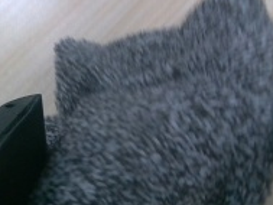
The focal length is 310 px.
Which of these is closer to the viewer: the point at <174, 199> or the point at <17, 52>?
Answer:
The point at <174, 199>.
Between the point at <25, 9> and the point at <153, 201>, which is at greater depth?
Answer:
The point at <25, 9>.
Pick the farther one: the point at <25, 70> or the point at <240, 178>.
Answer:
The point at <25, 70>.
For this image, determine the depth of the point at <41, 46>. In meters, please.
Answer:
0.171 m.
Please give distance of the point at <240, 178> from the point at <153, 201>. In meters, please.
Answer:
0.027 m.
